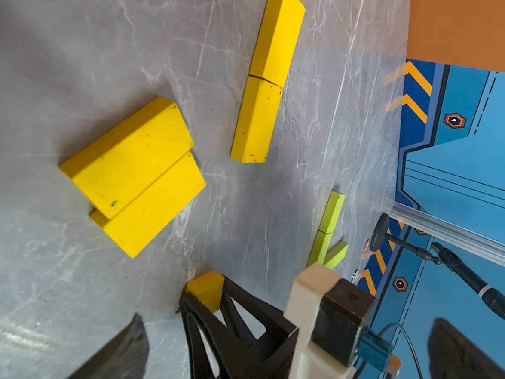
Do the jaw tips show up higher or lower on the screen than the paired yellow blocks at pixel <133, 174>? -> lower
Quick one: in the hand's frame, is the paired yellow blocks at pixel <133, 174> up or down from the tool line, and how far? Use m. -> up: 0.020 m
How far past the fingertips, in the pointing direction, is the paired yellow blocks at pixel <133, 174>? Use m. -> 0.070 m
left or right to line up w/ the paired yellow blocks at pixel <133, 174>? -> left
